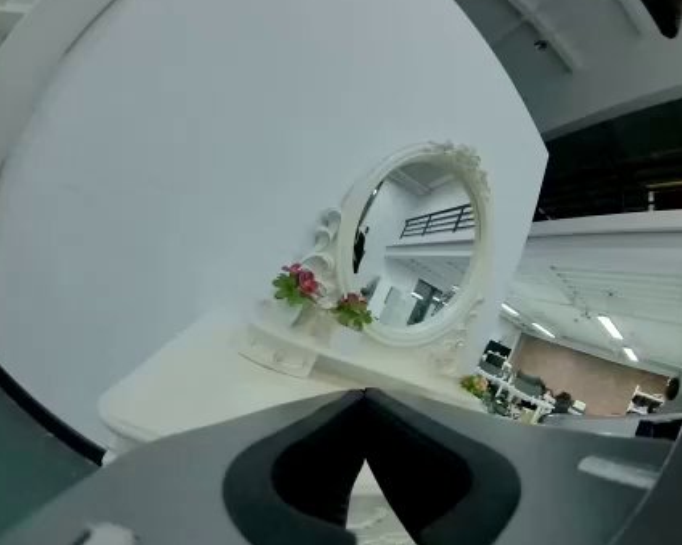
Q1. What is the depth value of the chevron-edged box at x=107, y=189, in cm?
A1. I'd need a view that shows the chevron-edged box, and this one doesn't.

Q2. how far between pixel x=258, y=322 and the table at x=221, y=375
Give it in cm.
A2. Approximately 13.6 cm.

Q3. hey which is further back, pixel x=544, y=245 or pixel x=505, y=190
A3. Pixel x=544, y=245.

